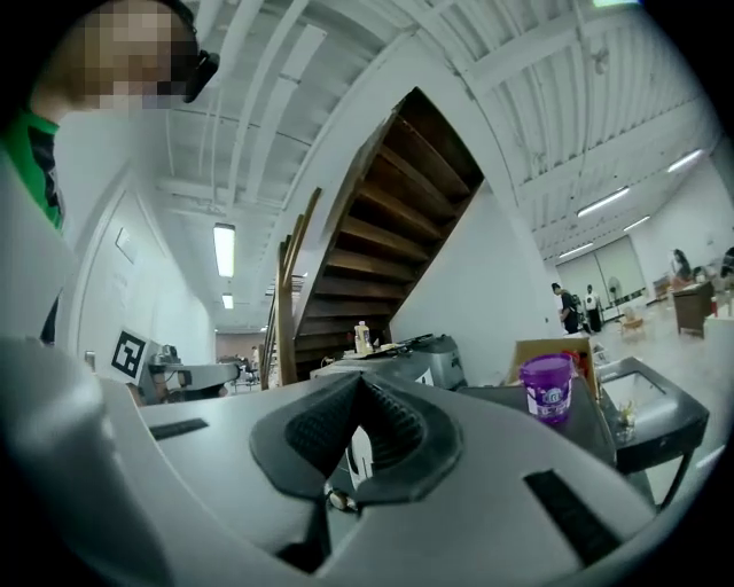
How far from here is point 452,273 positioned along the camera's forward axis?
1718mm

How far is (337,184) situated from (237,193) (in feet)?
2.66

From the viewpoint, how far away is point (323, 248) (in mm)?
1225

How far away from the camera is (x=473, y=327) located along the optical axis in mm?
1514

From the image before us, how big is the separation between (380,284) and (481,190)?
151.8 cm

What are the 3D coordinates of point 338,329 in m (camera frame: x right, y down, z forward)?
(-0.290, 0.474, 1.948)

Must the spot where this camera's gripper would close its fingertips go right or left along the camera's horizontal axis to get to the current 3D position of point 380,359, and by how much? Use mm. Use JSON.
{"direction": "right", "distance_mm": 97}

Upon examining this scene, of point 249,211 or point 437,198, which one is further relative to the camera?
point 249,211

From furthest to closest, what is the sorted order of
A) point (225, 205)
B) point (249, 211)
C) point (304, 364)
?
1. point (304, 364)
2. point (249, 211)
3. point (225, 205)

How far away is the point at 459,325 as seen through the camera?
1.62m

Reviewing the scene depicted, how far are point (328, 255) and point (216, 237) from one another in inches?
50.00

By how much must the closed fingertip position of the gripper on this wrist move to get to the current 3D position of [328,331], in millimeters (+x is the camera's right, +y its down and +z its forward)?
(-386, 428, 1754)

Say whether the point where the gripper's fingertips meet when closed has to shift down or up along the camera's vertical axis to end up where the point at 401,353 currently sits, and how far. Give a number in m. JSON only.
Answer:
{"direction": "down", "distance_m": 0.315}

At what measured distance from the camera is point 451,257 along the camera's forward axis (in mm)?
1734

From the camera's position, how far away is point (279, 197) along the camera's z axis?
1.54m

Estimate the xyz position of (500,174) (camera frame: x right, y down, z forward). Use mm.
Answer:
(1288, -1074, 1208)

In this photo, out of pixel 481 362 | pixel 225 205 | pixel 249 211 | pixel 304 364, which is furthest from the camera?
pixel 304 364

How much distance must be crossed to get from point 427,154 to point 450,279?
47.74 inches

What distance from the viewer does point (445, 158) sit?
4.130 feet

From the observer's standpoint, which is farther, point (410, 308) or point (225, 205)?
point (410, 308)

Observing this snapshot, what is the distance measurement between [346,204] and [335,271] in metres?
0.62

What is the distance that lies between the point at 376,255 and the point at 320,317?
0.81 meters

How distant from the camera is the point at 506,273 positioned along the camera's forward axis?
1.33 m

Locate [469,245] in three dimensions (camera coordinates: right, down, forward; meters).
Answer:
(1.084, -0.438, 1.594)

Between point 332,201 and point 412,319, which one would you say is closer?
point 332,201

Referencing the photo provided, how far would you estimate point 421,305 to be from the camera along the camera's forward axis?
1973 mm

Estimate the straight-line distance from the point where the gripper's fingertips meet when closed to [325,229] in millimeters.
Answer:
1280
